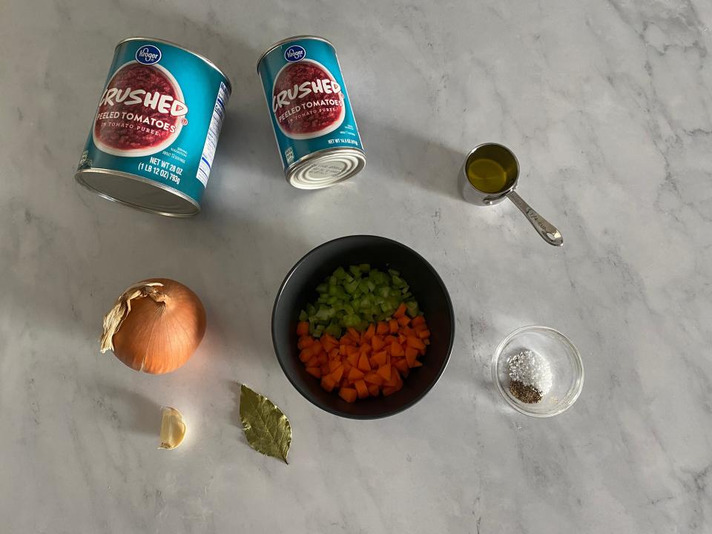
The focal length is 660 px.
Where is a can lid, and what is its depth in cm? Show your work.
Location: (138, 192)
Edge pixels: (76, 174), (199, 210)
Size in the image = sqrt((199 - 76)^2 + (210 - 174)^2) = 128 px
Physical size: about 10.7 cm
Depth = focal length * physical size / size in the image = 660 * 10.7 / 128 = 55.2 cm
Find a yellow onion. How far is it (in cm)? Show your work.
Location: (154, 325)
Edge pixels: (101, 348), (202, 305)
Size in the image = sqrt((202 - 101)^2 + (348 - 305)^2) = 110 px
Physical size: about 8.9 cm
Depth = focal length * physical size / size in the image = 660 * 8.9 / 110 = 53.4 cm
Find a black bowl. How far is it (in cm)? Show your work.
Location: (308, 293)
Edge pixels: (279, 288), (449, 354)
Size in the image = sqrt((449 - 279)^2 + (354 - 288)^2) = 182 px
Physical size: about 14.7 cm
Depth = focal length * physical size / size in the image = 660 * 14.7 / 182 = 53.3 cm
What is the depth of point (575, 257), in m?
0.58
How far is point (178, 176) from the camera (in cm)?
51.7
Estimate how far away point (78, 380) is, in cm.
58.4
